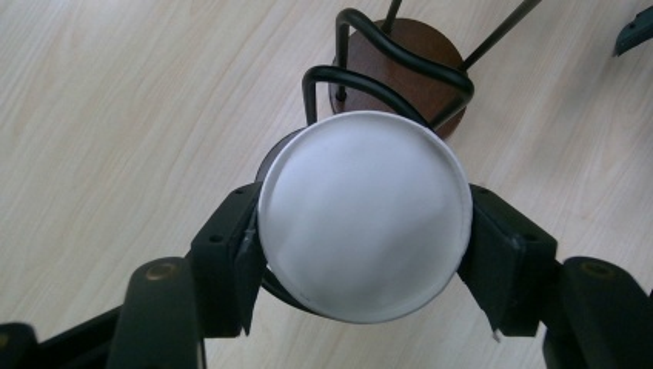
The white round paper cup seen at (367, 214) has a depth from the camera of 9 centimeters.
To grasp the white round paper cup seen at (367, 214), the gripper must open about 5 centimeters.
